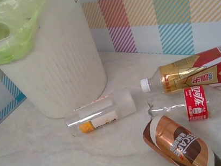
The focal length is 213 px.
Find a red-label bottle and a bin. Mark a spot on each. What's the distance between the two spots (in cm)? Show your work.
Red-label bottle: at (199, 104), depth ≈ 35.3 cm
Bin: at (53, 57), depth ≈ 43.5 cm
Difference in the image plane ≈ 27.7 cm
Depth difference = 43.5 - 35.3 = 8.2 cm
Distance = √(difference in the image plane² + depth difference²) = √(27.7² + 8.2²) = 28.9 cm
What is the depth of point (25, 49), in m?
0.400
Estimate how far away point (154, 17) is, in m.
0.544
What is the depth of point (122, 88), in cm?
55.2
